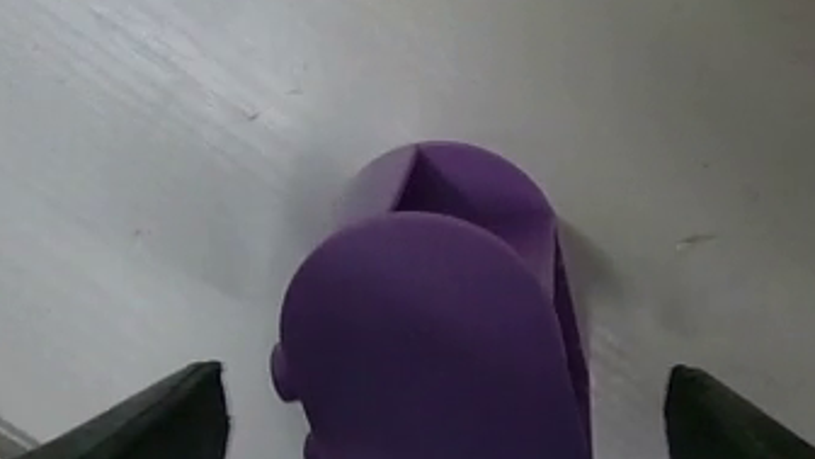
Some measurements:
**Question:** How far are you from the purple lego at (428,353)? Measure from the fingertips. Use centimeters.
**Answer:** 2.2

